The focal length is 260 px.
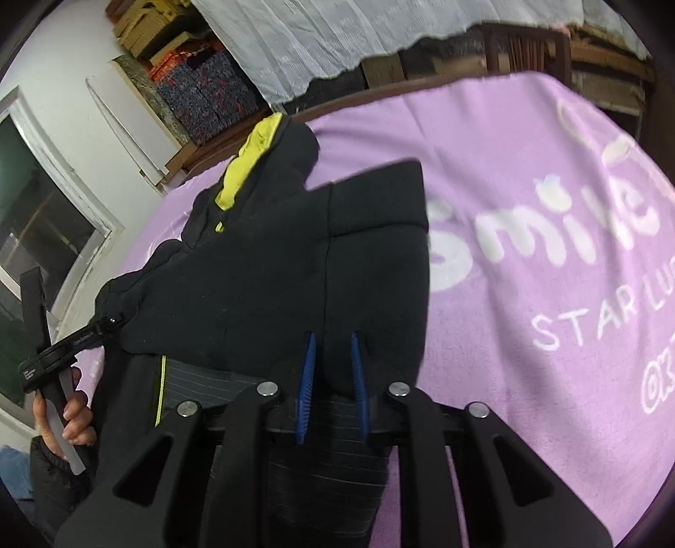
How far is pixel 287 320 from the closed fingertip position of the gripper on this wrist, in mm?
34

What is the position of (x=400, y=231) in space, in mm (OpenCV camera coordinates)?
(37, -25, 136)

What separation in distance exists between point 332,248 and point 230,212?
0.15 m

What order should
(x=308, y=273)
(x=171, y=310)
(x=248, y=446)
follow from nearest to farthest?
(x=248, y=446) → (x=308, y=273) → (x=171, y=310)

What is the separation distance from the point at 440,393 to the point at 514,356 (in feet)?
0.13

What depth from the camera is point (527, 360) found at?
0.09 meters

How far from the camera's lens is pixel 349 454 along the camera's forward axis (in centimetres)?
9.8

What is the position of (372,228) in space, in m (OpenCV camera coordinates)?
(0.022, -0.028, 0.143)

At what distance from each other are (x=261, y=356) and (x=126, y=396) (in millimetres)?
177

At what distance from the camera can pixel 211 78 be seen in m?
0.90

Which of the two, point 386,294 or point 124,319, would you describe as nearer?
point 386,294

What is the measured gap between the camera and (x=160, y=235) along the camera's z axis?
368mm

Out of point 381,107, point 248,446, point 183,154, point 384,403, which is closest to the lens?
point 248,446

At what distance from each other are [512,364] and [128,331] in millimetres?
333

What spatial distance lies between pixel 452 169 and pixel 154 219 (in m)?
0.58

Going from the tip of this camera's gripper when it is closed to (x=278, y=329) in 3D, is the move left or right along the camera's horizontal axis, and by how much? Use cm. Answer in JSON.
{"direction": "left", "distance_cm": 3.3}

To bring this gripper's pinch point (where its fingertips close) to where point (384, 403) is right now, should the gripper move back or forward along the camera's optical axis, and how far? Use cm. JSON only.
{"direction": "back", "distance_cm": 5.4}

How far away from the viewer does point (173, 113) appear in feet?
3.47

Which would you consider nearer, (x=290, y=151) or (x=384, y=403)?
(x=384, y=403)

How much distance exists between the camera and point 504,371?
0.09 metres

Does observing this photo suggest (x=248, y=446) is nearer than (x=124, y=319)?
Yes

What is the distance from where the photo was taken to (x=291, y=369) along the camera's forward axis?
0.302 feet

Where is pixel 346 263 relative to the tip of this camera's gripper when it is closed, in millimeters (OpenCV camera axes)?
(6, -44, 14)

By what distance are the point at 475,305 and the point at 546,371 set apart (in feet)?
0.17

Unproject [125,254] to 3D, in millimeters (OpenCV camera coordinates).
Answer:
(-1015, -111, 962)

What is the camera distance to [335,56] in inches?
26.69

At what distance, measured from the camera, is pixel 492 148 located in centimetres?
17.9
